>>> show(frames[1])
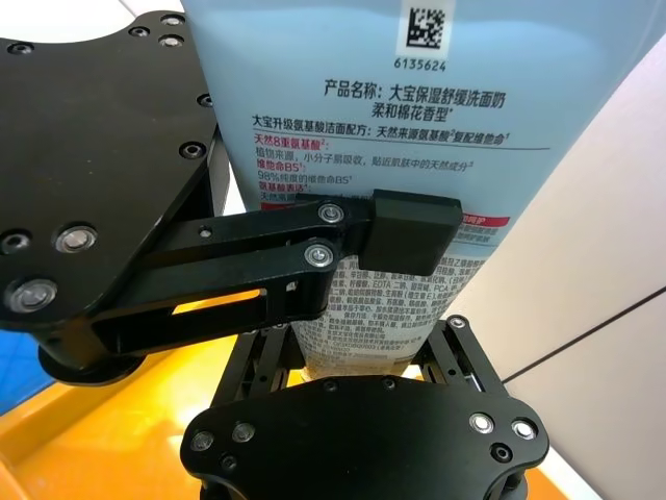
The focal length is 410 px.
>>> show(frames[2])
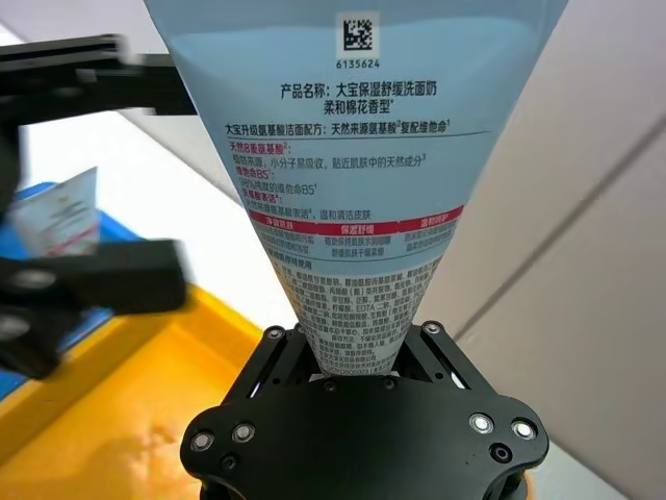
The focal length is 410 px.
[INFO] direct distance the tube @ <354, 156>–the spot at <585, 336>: 43 centimeters
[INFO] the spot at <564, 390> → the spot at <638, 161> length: 27 centimeters
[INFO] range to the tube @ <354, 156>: 7 centimeters
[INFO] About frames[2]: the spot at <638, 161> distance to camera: 32 centimeters
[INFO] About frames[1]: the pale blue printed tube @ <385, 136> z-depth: 8 centimeters
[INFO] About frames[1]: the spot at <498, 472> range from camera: 10 centimeters
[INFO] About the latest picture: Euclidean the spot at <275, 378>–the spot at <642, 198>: 34 centimeters
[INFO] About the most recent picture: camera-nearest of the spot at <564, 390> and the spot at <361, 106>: the spot at <361, 106>
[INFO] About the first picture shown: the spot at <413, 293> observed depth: 11 centimeters
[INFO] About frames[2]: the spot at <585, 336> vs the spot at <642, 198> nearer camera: the spot at <642, 198>
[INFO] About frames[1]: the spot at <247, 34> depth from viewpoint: 6 centimeters
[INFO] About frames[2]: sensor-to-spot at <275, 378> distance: 13 centimeters
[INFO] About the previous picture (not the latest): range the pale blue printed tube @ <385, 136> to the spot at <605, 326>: 41 centimeters
